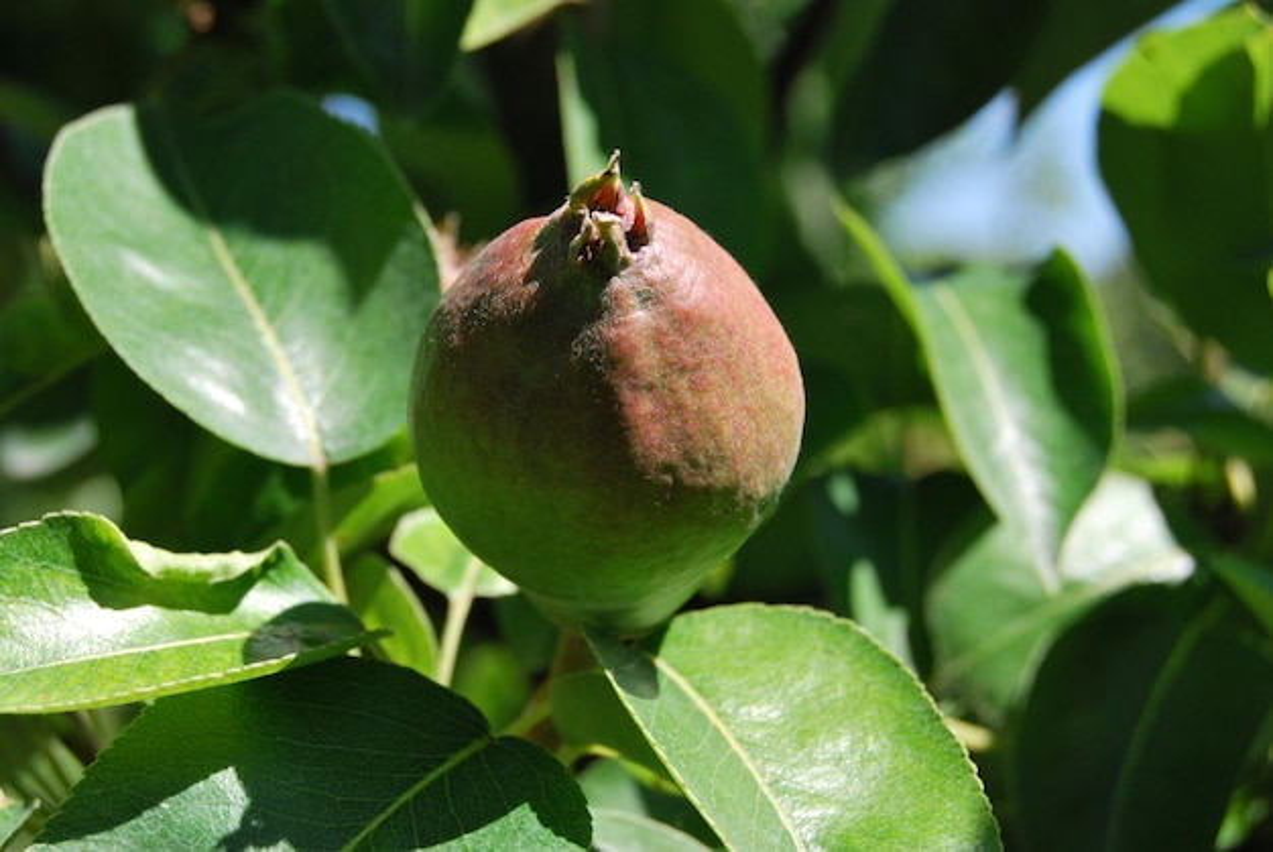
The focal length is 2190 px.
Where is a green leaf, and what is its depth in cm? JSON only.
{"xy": [249, 269], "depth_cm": 25.9}
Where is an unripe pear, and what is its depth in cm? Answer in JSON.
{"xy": [607, 407], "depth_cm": 19.7}
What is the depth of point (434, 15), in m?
0.281
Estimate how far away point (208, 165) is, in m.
0.272
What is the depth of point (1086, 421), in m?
0.281
